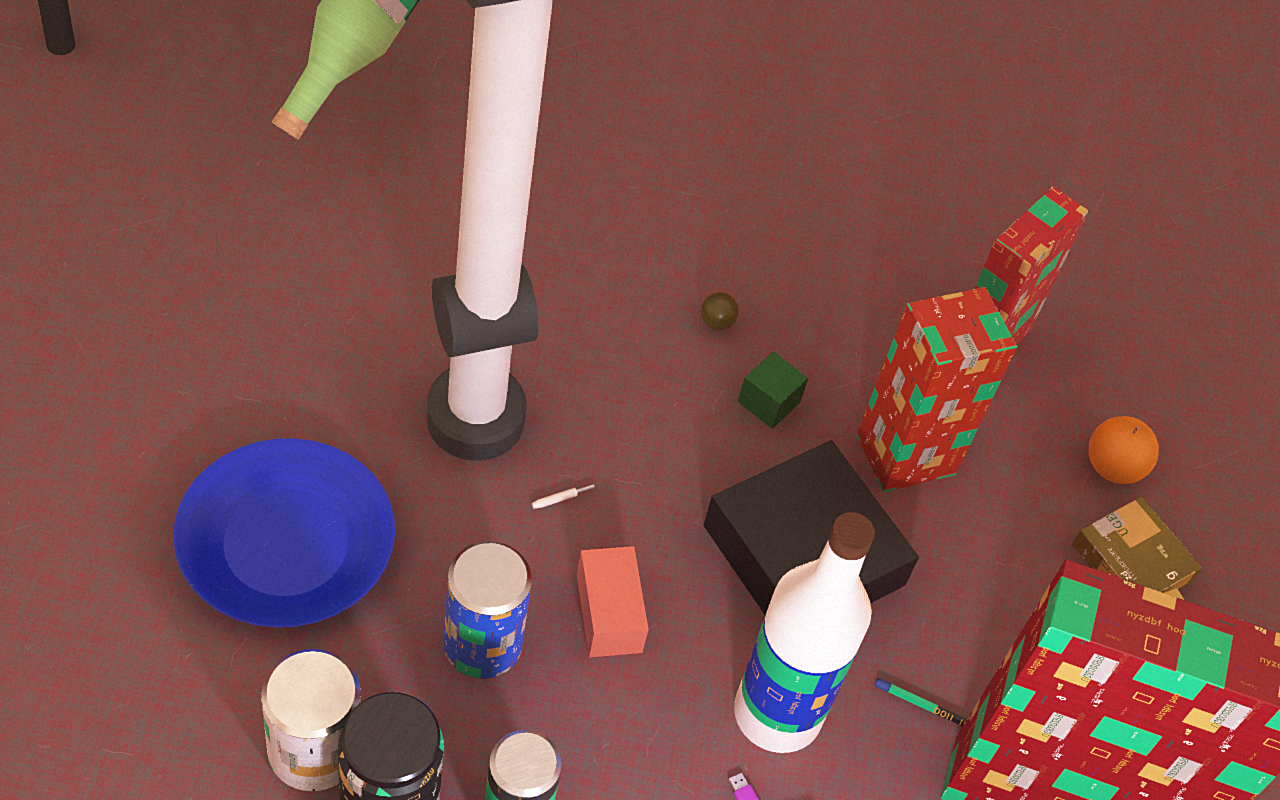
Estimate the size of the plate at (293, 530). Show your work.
True size ≈ 18.3 cm
Endpoints: (176, 554), (392, 511)
Size in pixels = √((392 − 176)² + (554 − 511)²) = 220 px
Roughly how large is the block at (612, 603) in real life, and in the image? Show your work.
True size ≈ 9.0 cm
Endpoints: (604, 549), (620, 654)
Size in pixels = √((620 − 604)² + (654 − 549)²) = 106 px
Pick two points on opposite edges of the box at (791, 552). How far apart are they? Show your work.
True size ≈ 13.8 cm
Endpoints: (744, 585), (873, 496)
Size in pixels = √((873 − 744)² + (585 − 496)²) = 157 px
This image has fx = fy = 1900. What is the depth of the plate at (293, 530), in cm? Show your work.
Distance from the camera = focal length × true size ÷ size in pixels = 1900 × 18.3 ÷ 220 = 158.0 cm
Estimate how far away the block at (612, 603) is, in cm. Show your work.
Distance from the camera = focal length × true size ÷ size in pixels = 1900 × 9.0 ÷ 106 = 161.3 cm
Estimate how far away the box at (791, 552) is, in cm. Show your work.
Distance from the camera = focal length × true size ÷ size in pixels = 1900 × 13.8 ÷ 157 = 167.0 cm
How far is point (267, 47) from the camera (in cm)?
194.9
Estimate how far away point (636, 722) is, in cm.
157.5
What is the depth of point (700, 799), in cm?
154.3
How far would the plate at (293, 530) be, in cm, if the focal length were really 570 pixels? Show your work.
Distance from the camera = focal length × true size ÷ size in pixels = 570 × 18.3 ÷ 220 = 47.4 cm
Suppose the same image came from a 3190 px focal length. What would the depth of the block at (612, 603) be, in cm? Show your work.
Distance from the camera = focal length × true size ÷ size in pixels = 3190 × 9.0 ÷ 106 = 270.8 cm
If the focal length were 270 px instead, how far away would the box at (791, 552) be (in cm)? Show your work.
Distance from the camera = focal length × true size ÷ size in pixels = 270 × 13.8 ÷ 157 = 23.7 cm
